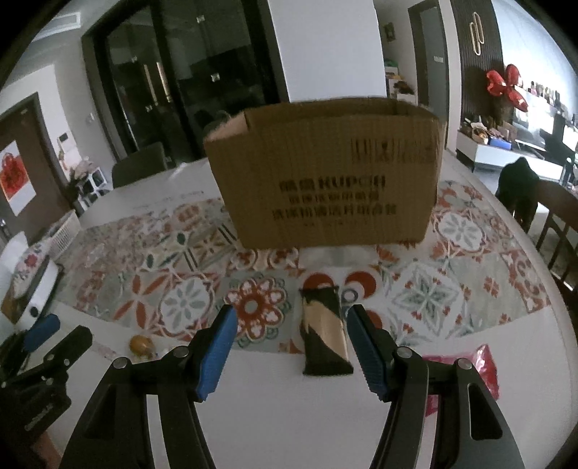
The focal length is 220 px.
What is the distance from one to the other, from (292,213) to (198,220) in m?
0.212

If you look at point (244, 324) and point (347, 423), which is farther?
point (244, 324)

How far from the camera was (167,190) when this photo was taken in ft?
1.723

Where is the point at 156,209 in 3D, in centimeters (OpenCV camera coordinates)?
(-32.0, -9.3, 45.0)

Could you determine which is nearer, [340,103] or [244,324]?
[244,324]

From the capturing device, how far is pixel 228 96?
117.4cm

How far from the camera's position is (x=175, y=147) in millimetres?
1459

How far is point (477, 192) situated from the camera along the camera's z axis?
29.2cm

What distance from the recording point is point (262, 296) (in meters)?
0.229

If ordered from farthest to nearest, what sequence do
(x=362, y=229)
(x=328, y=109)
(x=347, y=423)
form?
(x=328, y=109), (x=362, y=229), (x=347, y=423)

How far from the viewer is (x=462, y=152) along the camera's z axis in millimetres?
1614

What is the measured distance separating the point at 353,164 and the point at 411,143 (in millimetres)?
57

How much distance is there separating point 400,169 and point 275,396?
8.80 inches

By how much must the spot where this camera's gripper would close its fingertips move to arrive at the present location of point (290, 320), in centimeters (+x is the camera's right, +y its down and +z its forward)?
(-0.3, 3.2, 7.3)

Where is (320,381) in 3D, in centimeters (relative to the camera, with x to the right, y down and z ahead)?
(2.3, 10.8, 15.6)

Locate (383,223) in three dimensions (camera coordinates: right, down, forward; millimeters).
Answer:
(97, -27, 225)

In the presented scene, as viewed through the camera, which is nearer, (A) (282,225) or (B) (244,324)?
(B) (244,324)

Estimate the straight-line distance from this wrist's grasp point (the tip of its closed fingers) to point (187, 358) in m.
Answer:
0.074

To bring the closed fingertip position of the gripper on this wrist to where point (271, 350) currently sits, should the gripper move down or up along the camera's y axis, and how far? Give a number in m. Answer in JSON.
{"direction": "down", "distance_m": 0.054}

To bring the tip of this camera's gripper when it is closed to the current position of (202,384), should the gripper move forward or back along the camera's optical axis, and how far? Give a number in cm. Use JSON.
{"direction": "back", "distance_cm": 7.2}

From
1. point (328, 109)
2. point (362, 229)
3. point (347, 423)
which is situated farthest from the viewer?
point (328, 109)

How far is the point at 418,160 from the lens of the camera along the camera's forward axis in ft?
0.546

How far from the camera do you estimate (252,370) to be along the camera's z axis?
171mm

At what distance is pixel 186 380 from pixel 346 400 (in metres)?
0.135

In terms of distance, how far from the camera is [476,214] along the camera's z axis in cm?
25.6

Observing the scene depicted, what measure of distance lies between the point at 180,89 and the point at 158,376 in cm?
173.6
